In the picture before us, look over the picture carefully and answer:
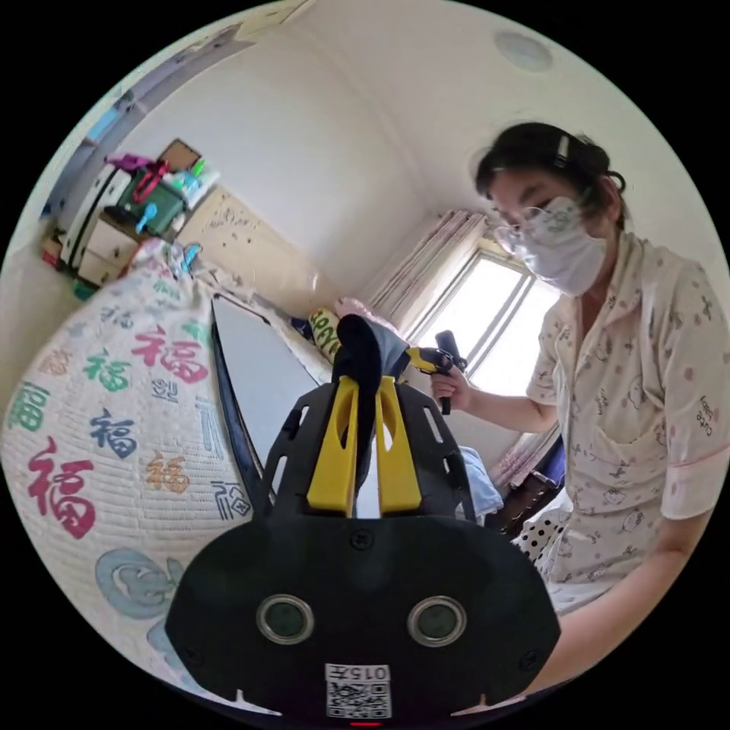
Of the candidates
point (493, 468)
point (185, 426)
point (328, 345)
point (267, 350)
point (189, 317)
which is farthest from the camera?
point (328, 345)

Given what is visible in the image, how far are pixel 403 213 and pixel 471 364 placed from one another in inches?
102.18

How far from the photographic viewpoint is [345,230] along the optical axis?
95.63 inches

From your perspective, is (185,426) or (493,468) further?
(493,468)

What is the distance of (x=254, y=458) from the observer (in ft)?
1.49

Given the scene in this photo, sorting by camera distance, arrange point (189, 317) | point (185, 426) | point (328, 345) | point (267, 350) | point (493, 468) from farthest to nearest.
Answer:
point (328, 345) → point (493, 468) → point (267, 350) → point (189, 317) → point (185, 426)

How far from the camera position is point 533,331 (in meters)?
2.02

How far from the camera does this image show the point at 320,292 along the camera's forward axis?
8.801ft

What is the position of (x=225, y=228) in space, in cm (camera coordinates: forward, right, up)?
(153.6, -147.2, 148.0)

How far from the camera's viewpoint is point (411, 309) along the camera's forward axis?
2.65 metres

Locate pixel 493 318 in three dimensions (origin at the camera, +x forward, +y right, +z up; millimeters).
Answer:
(2379, 1567, 715)

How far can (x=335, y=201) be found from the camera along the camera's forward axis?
82.73 inches

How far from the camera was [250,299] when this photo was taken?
1.82 m

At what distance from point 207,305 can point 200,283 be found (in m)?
0.45

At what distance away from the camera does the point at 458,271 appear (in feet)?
9.02

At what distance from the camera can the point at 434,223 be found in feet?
9.62

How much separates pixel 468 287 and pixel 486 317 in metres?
0.62

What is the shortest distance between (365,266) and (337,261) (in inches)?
20.04

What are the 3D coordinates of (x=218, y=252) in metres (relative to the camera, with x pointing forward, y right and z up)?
(1.609, -1.545, 1.236)

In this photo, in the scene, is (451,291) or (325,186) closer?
(325,186)

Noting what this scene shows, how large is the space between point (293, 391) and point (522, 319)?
262.4 centimetres

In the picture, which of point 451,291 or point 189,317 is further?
point 451,291

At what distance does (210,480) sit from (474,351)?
2.63 meters
